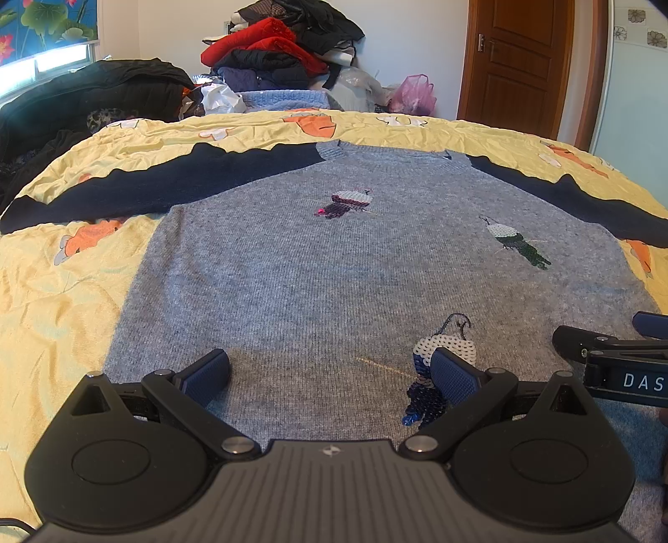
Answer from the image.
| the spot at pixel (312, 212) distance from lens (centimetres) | 25.1 |
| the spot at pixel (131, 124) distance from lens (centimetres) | 48.9 |
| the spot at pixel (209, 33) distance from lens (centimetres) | 173.8 |
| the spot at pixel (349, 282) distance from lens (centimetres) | 18.7 |
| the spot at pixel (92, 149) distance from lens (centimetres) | 41.1 |
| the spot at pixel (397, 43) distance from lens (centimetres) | 172.2 |
